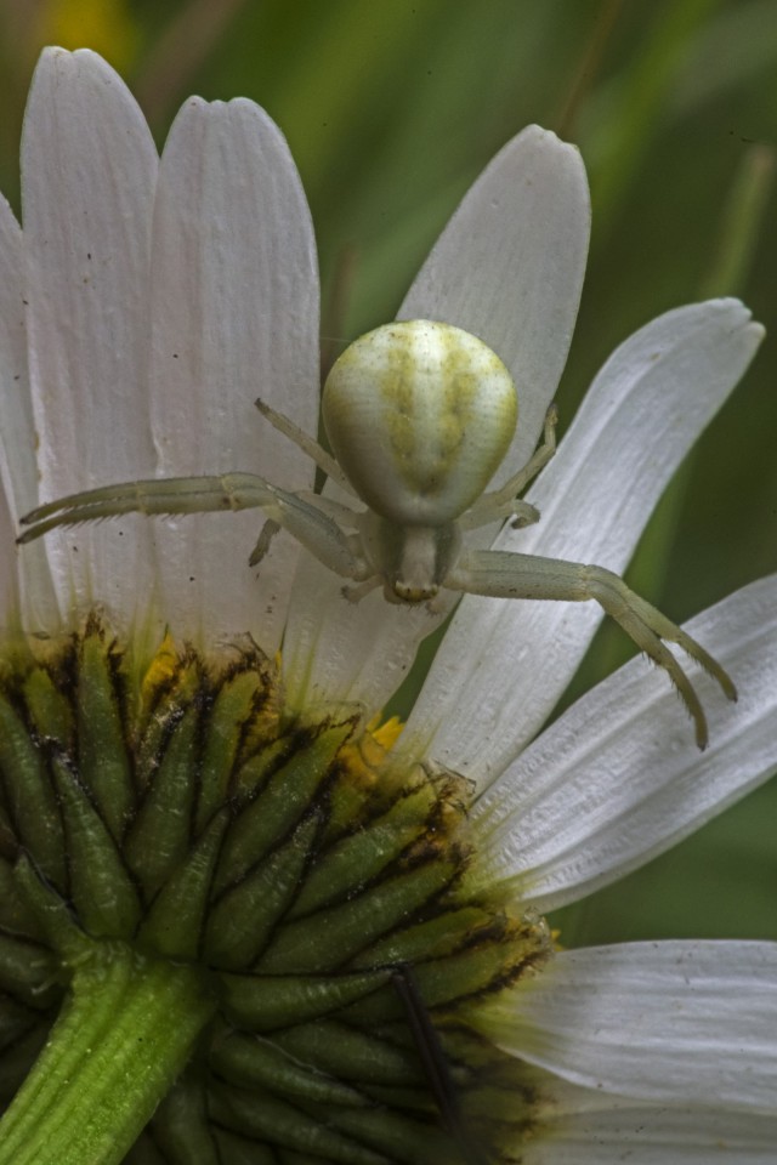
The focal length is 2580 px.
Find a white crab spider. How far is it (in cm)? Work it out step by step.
Pixel: (408, 490)
Edge pixels: (34, 510), (729, 680)
Size in pixels = √((729 - 34)² + (680 - 510)²) = 715 px
Physical size ≈ 2.2 cm
Distance = focal length × physical size / size in pixels = 2580 × 2.2 / 715 = 7.9 cm
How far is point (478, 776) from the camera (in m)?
0.080
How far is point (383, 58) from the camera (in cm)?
10.1
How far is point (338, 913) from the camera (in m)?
0.075
